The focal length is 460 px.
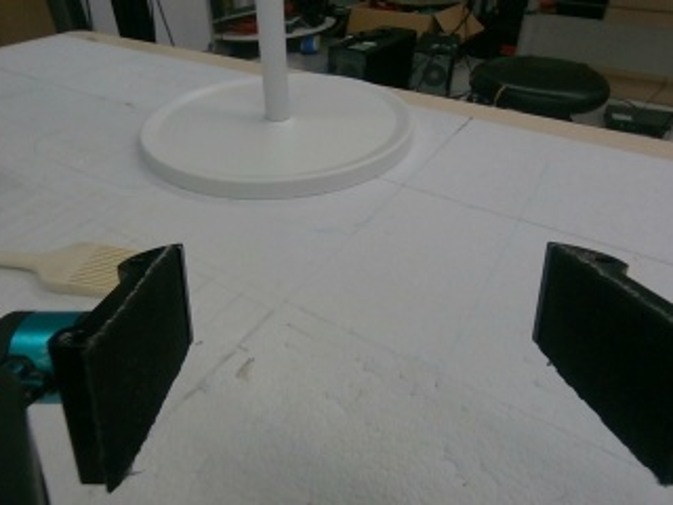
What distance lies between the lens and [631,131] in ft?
6.050

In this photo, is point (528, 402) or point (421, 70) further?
point (421, 70)

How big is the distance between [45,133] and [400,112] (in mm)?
287

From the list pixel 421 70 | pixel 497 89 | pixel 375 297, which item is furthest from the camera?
pixel 421 70

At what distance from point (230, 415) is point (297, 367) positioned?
0.104 feet

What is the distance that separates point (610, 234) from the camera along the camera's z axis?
251 millimetres

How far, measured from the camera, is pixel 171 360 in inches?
3.63

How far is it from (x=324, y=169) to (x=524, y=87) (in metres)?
0.917

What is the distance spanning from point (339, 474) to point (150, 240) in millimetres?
161

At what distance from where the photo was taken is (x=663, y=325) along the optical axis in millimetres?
69

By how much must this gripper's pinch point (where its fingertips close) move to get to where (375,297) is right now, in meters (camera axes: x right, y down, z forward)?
(0.014, 0.014, 0.098)

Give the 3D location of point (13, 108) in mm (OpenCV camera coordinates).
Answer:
(-297, -133, 404)

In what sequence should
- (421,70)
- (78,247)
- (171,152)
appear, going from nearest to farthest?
(78,247) < (171,152) < (421,70)

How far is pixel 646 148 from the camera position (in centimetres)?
33.7

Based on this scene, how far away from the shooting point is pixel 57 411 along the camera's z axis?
6.34 inches

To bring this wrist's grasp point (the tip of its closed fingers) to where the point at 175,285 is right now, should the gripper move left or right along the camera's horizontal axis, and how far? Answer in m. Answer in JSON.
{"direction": "left", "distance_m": 0.038}

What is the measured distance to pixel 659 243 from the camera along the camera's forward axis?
0.246 m

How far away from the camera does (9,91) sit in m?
0.442

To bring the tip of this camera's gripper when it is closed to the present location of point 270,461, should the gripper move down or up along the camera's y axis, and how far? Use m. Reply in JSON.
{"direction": "down", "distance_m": 0.062}

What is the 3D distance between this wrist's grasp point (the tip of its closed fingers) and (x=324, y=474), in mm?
73

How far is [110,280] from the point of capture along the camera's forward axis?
0.211m

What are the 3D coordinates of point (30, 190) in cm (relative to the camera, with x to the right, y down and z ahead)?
(-19.9, -4.0, 28.6)

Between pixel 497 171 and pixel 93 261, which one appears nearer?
pixel 93 261

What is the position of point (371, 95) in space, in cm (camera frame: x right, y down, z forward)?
(2.9, -13.2, 38.7)

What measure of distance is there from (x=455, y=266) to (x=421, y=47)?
165.5cm

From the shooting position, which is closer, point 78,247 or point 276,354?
point 276,354

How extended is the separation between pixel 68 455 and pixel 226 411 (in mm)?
53
